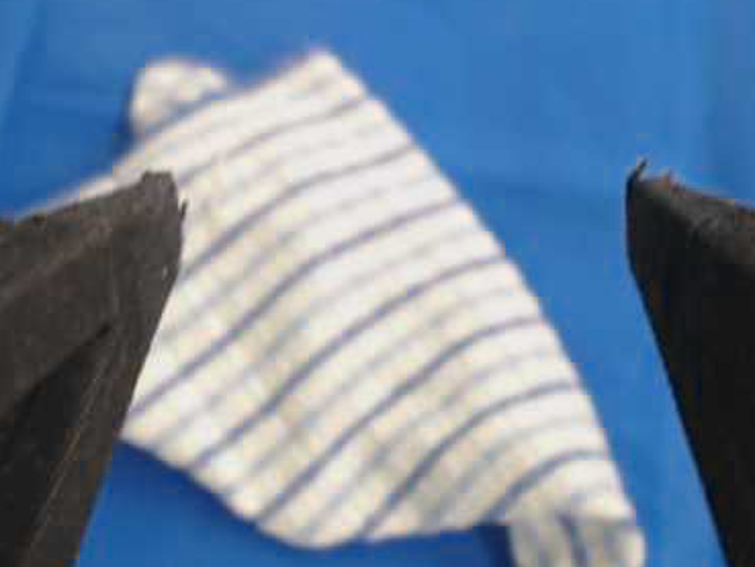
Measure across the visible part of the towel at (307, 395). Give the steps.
Physical size ≈ 13.6 cm
Opposite edges: (199, 482), (498, 243)
Size in pixels = sqrt((498 - 199)^2 + (482 - 243)^2) = 383 px
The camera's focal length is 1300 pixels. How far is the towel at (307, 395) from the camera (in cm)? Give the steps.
Depth = focal length * physical size / size in pixels = 1300 * 13.6 / 383 = 46.2 cm
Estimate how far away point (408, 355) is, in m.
0.451
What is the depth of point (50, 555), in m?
0.127
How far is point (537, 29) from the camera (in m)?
0.538
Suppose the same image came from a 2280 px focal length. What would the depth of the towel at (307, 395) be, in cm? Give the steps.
Depth = focal length * physical size / size in pixels = 2280 * 13.6 / 383 = 81.0 cm
